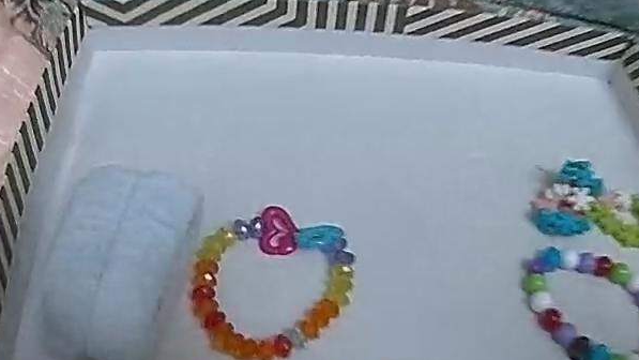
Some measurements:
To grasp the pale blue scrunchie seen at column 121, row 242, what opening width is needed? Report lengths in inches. It's about 1.9 in across.
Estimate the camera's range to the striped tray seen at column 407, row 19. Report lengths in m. Its depth is about 0.347 m.
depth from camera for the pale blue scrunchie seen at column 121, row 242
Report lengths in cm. Looks like 23.9 cm.
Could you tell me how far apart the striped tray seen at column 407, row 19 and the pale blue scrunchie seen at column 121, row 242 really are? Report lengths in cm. Looks like 21.1 cm.
